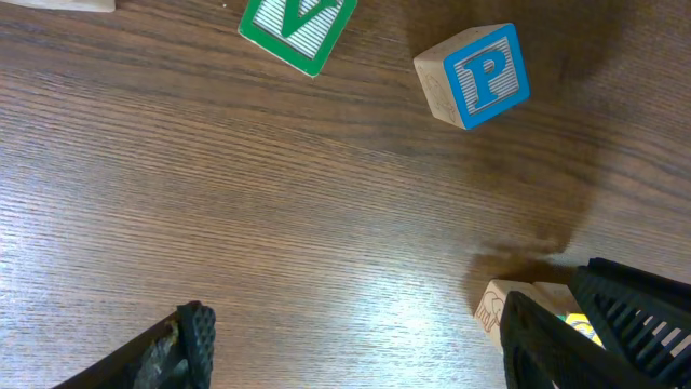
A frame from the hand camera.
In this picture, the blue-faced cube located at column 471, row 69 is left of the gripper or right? Right, no doubt.
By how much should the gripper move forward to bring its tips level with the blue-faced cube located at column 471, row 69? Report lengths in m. The blue-faced cube located at column 471, row 69 is 0.068 metres ahead.
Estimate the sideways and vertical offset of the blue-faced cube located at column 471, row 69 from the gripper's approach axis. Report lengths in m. Move 0.047 metres to the right and 0.057 metres up.
